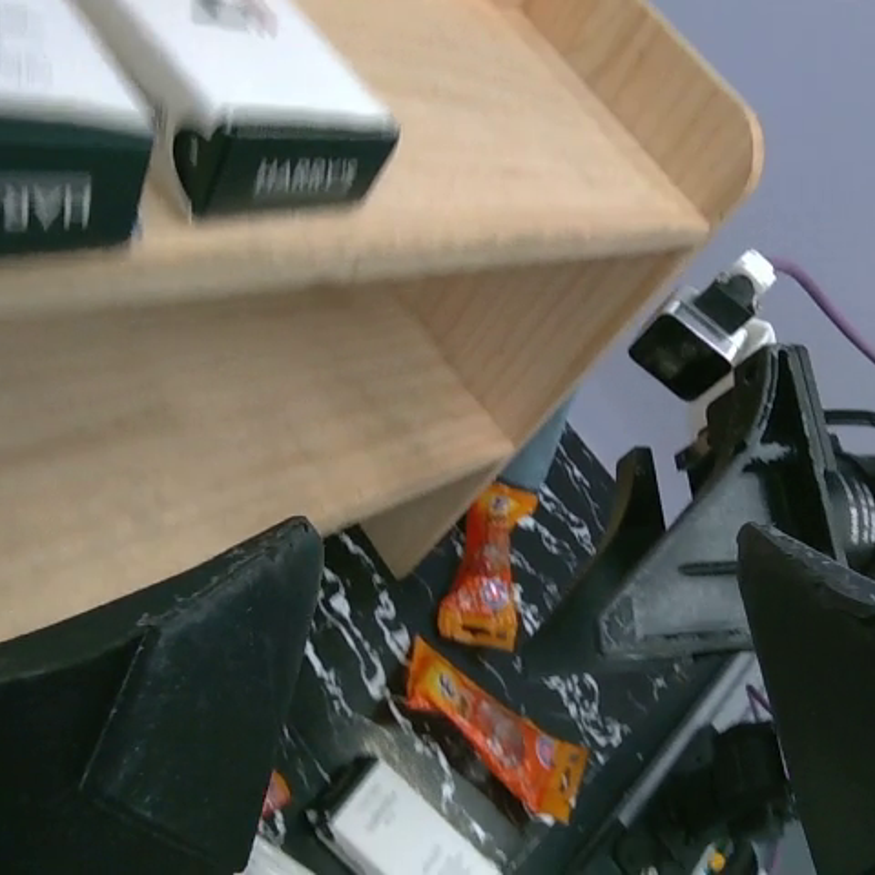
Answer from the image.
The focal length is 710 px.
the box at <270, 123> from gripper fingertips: 11 cm.
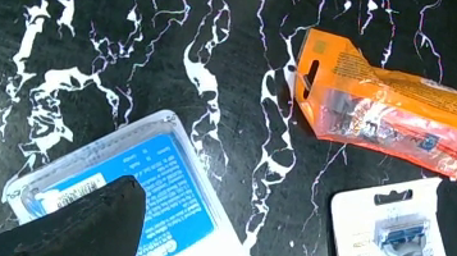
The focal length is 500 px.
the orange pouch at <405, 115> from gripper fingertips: 22 cm.
